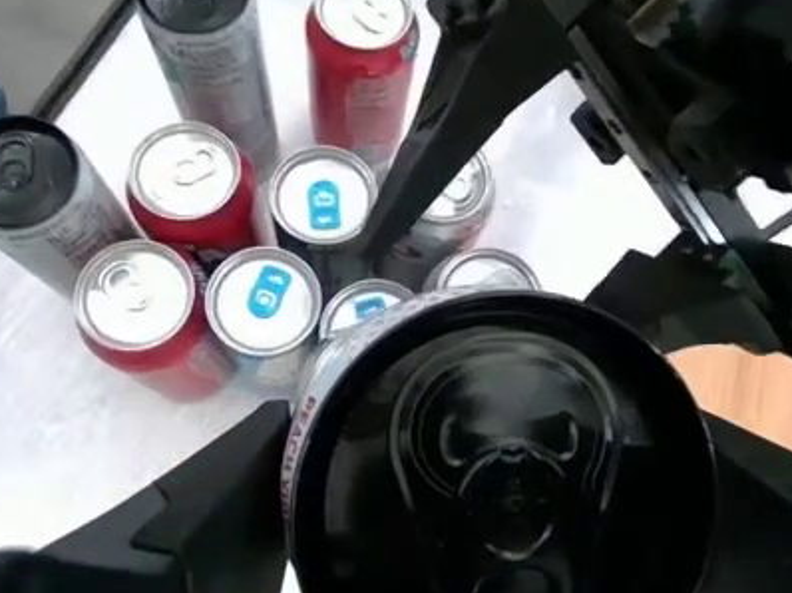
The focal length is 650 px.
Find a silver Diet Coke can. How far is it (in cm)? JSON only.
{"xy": [198, 6], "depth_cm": 30.4}
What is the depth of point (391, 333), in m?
0.088
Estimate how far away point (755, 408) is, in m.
0.400
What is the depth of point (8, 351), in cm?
40.5
